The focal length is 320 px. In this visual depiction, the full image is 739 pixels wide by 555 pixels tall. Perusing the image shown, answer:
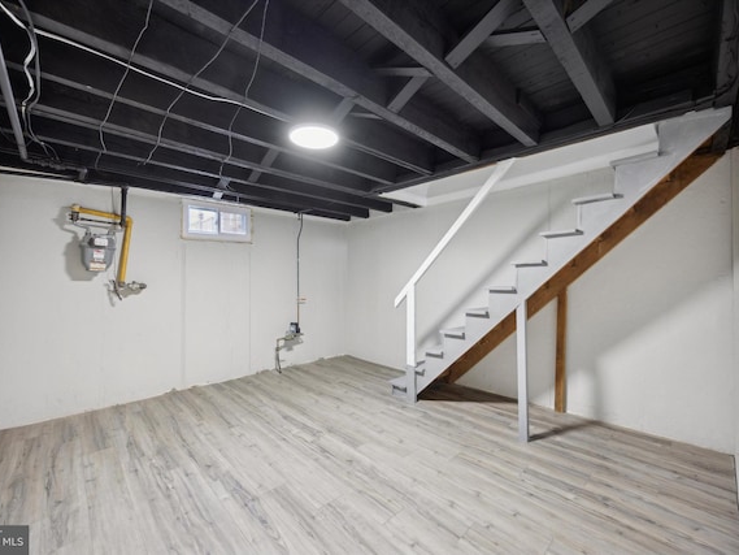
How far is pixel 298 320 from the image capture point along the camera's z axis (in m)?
4.78

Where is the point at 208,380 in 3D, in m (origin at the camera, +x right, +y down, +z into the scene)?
(-2.02, 1.28, 3.85)

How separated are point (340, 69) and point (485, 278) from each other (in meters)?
2.73

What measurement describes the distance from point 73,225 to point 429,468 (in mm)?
3809

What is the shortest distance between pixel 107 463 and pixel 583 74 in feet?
12.3

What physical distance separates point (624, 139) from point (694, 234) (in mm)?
899

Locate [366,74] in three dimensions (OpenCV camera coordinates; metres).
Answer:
(-0.02, -1.07, 1.68)

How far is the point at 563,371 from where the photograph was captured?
314 cm

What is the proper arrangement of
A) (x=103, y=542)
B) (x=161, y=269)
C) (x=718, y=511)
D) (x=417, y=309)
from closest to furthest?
(x=103, y=542) < (x=718, y=511) < (x=161, y=269) < (x=417, y=309)

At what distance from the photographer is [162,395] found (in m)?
3.44

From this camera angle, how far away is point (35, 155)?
229 centimetres

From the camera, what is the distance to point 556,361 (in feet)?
10.4

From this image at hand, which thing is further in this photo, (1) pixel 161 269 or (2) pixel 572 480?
(1) pixel 161 269

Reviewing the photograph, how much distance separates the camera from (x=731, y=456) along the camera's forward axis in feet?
7.92

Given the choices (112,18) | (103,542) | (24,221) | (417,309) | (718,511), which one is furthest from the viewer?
(417,309)

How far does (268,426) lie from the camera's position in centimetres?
278

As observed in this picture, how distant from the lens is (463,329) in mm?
3109

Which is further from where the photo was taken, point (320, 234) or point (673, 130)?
point (320, 234)

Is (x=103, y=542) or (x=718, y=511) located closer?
(x=103, y=542)

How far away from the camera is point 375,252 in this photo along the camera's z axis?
15.9 feet

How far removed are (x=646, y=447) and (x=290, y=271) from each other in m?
4.18

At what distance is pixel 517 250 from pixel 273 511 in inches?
122

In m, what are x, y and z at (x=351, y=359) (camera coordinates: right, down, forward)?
(-0.32, 1.32, 5.08)
